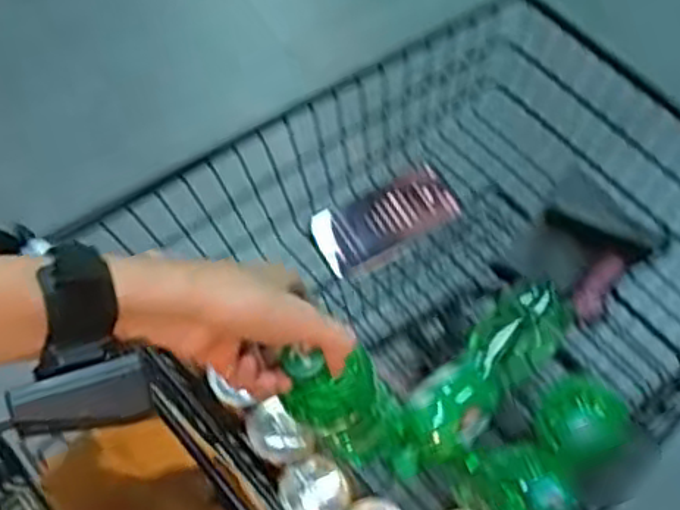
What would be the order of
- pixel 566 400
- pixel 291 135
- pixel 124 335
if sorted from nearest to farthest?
pixel 124 335 < pixel 566 400 < pixel 291 135

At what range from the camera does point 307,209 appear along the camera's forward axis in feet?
3.027

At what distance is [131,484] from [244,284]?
46.0cm

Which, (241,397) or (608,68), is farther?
(608,68)

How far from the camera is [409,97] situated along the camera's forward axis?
2.924ft

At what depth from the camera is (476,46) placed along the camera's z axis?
0.903m

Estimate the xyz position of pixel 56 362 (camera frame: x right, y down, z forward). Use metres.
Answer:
(-0.141, 0.054, 0.421)

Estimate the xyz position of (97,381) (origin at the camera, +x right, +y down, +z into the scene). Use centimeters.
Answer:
(-12.1, 6.3, 42.5)

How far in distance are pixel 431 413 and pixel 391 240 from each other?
0.224m

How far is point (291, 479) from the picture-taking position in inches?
27.21

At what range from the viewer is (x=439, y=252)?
0.919 meters

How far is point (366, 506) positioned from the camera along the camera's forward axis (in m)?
0.691

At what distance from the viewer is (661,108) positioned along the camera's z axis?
2.697ft

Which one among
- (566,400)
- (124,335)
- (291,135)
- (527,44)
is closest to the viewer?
(124,335)

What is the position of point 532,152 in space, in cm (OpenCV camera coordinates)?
(21.4, -11.5, 98.4)

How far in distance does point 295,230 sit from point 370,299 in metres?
0.109

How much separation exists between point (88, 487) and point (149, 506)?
0.194m

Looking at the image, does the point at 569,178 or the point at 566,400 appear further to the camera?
the point at 569,178

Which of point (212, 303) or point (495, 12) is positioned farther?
point (495, 12)

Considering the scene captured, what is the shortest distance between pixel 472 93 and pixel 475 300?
0.231 metres

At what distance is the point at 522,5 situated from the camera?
868 mm

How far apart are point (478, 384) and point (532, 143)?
317 millimetres

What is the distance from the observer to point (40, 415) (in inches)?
16.35
